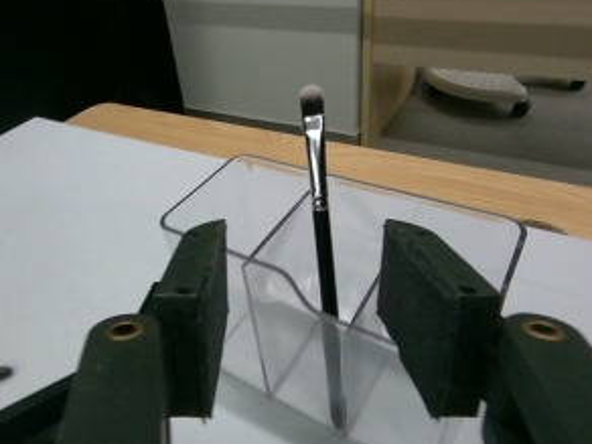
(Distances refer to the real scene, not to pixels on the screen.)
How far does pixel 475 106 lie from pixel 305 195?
5.970ft

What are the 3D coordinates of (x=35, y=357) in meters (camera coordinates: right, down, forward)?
(-0.154, 0.080, 0.248)

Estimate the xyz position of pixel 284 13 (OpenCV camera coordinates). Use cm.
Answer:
(-3.6, -64.7, 137.2)

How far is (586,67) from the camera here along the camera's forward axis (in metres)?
1.163

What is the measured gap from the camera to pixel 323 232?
19.1cm

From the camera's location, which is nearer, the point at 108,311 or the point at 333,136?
the point at 108,311

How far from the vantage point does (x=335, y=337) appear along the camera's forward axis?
159 mm

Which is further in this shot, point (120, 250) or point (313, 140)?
point (120, 250)

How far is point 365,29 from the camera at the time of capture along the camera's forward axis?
1308 millimetres

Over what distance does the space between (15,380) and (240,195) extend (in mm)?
169

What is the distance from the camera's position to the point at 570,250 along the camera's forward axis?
29.1 cm

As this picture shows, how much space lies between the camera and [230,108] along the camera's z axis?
5.552 ft

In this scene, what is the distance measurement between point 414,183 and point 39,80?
1.288 metres

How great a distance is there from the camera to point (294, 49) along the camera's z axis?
142.8 centimetres

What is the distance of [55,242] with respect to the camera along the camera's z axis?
0.331m

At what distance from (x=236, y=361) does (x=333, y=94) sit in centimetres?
134.3
